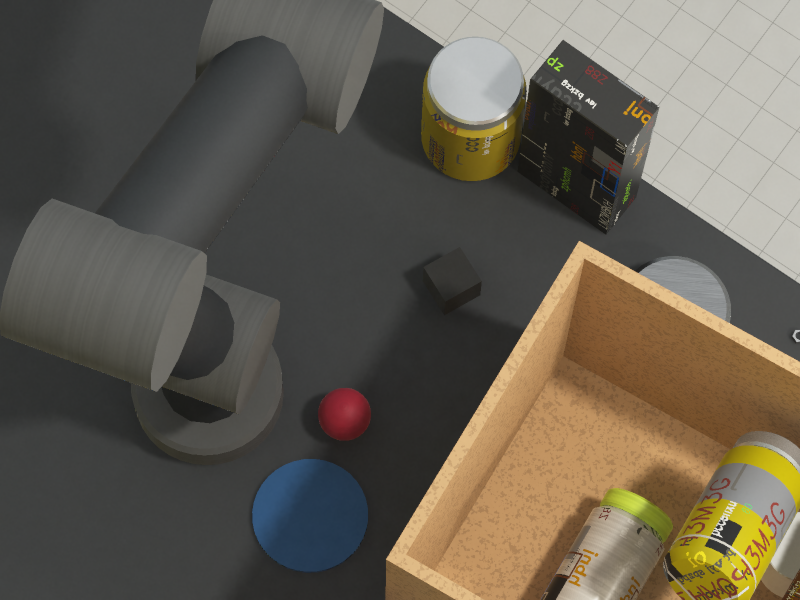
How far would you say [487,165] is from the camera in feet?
6.52

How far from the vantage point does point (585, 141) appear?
1.88 m

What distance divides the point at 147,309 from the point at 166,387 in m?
0.37

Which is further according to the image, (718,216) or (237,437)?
(718,216)

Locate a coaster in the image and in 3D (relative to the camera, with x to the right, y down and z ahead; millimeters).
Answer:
(310, 515), at (-67, 161, 1927)

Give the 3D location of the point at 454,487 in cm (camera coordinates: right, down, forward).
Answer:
(3.7, 12.8, 175.5)

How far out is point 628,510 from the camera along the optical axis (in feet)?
6.15

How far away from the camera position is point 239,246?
78.78 inches

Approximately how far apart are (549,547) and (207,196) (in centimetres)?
52.4

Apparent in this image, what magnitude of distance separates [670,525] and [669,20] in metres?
1.28

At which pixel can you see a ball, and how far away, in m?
(344, 414), 1.916 m

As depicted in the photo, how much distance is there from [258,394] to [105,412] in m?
0.12

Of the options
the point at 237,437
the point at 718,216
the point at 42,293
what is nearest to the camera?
the point at 42,293

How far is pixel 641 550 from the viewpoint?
6.118 ft

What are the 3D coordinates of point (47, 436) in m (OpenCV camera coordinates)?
(-0.267, 0.103, 1.950)

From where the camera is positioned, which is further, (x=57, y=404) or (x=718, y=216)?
(x=718, y=216)

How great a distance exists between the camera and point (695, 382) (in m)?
1.86

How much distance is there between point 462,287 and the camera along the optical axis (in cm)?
195.7

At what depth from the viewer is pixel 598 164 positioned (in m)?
1.90
